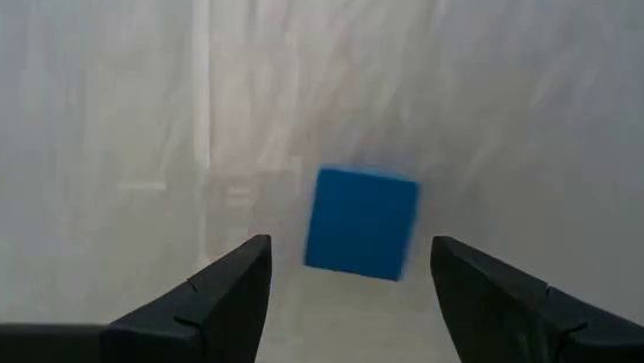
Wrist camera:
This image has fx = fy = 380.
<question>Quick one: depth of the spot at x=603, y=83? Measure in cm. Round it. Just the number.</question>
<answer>14</answer>
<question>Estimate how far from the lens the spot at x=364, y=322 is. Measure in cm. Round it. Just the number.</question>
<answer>15</answer>
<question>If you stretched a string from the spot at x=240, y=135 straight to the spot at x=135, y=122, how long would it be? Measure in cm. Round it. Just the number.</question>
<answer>4</answer>
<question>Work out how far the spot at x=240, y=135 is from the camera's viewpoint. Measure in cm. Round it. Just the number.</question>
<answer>14</answer>
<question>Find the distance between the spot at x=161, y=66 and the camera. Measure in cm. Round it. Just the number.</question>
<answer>14</answer>
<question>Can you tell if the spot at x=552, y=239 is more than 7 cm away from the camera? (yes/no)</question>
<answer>yes</answer>
